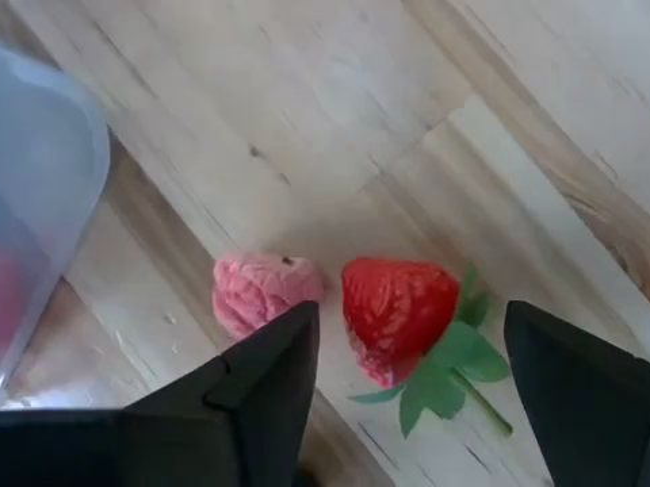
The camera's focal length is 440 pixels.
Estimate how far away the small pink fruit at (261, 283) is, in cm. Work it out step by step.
Physical size ≈ 2.8 cm
Opposite edges: (212, 307), (310, 261)
Size in pixels = sqrt((310 - 212)^2 + (307 - 261)^2) = 108 px
Depth = focal length * physical size / size in pixels = 440 * 2.8 / 108 = 11.4 cm
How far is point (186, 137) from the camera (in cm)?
12.7
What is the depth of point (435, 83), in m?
0.116
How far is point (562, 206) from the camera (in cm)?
11.4
